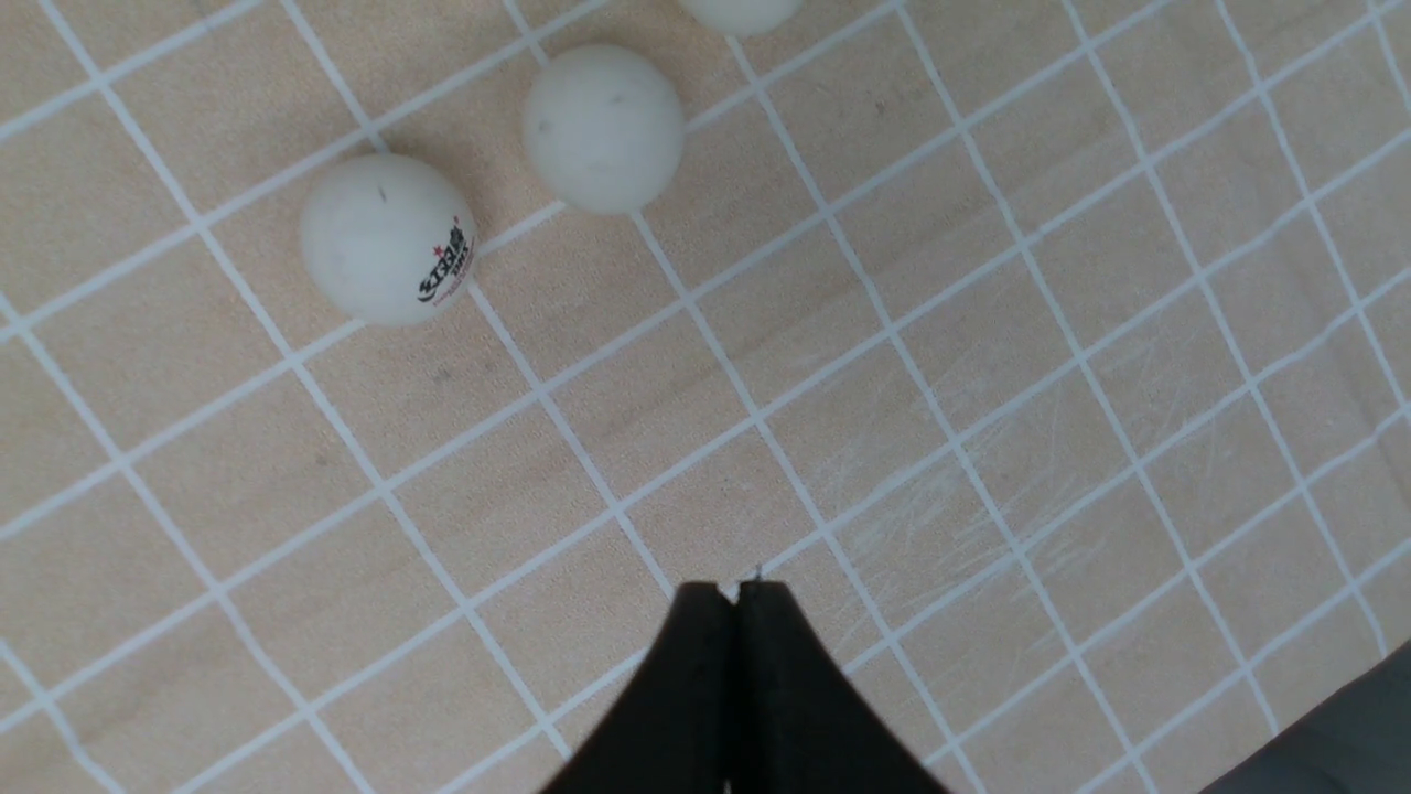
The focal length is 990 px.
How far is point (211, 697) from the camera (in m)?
0.256
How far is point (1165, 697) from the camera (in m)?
0.321
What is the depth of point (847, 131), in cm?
28.3
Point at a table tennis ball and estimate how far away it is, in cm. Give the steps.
Pixel: (384, 224)
Endpoints: (301, 240), (476, 240)
Size in the image = 476 − 301 = 175 px
Actual size ≈ 3.8 cm
Distance from the camera = focal length × actual size / size in the image = 990 × 3.8 / 175 = 21.5 cm
